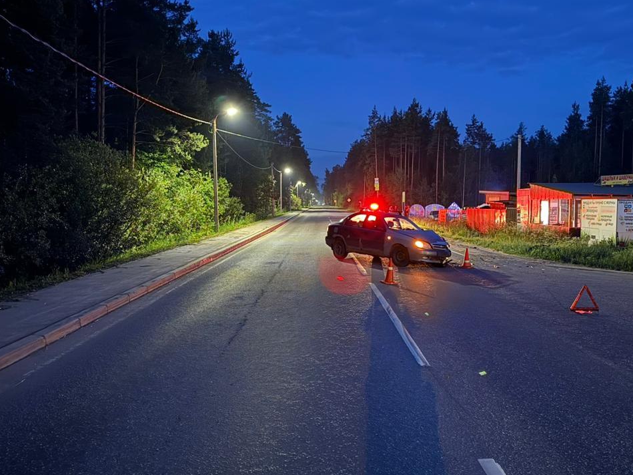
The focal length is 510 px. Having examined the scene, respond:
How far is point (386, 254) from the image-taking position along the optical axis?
629 inches

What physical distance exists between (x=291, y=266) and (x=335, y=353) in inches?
391

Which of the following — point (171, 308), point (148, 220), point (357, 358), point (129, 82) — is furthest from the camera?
point (129, 82)

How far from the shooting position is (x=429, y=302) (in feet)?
33.1

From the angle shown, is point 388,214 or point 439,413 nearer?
point 439,413

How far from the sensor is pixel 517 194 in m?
33.9

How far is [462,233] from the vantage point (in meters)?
30.4

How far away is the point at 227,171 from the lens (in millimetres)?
52990

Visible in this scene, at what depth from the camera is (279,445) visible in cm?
401

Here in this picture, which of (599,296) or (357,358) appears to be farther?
(599,296)

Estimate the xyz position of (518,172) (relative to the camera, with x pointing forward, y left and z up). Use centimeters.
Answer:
(3522, -1434, 463)

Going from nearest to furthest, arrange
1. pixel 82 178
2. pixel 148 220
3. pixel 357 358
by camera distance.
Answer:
1. pixel 357 358
2. pixel 82 178
3. pixel 148 220

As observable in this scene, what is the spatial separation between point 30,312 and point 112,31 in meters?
26.1

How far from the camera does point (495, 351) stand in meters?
6.52

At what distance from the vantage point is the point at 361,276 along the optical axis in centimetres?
1389

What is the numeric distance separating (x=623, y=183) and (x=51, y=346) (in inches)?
1403

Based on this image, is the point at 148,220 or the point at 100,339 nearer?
the point at 100,339

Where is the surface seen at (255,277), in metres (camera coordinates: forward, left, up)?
(14.05, 1.63, -1.10)

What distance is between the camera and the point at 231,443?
408 cm

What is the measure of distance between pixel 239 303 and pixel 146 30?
24.9 metres

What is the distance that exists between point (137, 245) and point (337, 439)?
1771cm

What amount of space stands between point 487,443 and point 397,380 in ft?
5.37

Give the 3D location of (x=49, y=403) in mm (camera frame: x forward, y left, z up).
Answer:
(5146, 2571, -1609)
